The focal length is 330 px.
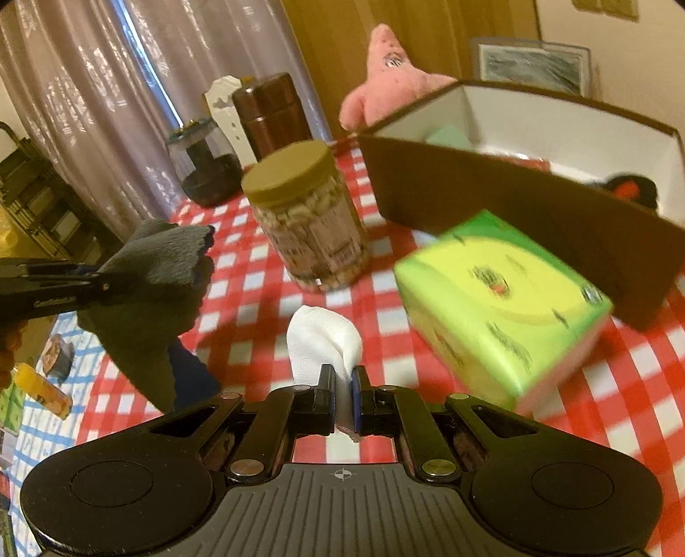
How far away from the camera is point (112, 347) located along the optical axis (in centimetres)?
20.4

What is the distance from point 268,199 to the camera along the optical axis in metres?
0.284

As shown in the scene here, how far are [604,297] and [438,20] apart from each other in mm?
603

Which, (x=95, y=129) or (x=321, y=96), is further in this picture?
(x=95, y=129)

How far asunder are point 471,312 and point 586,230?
12.7 cm

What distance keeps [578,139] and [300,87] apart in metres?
1.271

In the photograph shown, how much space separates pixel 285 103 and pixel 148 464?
54.4 cm

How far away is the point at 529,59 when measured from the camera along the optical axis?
39.5 centimetres

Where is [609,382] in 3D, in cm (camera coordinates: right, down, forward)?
(21.5, 8.0, 18.8)

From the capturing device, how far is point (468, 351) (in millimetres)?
183

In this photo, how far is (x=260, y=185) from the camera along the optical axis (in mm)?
285

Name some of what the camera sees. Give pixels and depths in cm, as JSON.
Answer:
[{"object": "brown open box", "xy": [518, 211], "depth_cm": 24.6}, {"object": "green tissue box", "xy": [497, 298], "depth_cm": 18.5}, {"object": "tan lid", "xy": [290, 170], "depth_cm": 28.3}, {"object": "white cloth", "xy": [326, 342], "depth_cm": 16.5}]

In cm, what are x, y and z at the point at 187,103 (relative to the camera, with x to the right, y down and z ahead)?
(-75.0, -86.3, 130.8)

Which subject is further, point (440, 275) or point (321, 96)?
point (321, 96)

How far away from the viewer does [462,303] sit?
0.193 metres

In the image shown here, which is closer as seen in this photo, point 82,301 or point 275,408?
point 275,408

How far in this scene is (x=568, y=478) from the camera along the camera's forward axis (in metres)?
0.046

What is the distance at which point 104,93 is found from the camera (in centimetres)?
117.9
